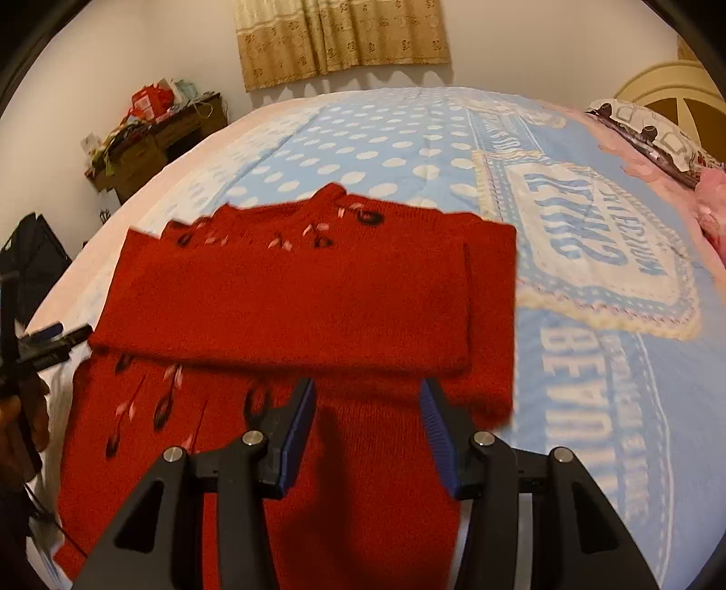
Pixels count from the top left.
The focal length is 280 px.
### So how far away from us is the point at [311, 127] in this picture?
52.7 centimeters

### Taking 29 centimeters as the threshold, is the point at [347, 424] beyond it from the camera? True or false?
false

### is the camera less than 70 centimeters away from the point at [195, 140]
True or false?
false

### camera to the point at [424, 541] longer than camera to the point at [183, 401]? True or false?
false

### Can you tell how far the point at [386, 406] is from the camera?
13.2 centimeters

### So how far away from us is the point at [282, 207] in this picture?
28.6 centimeters

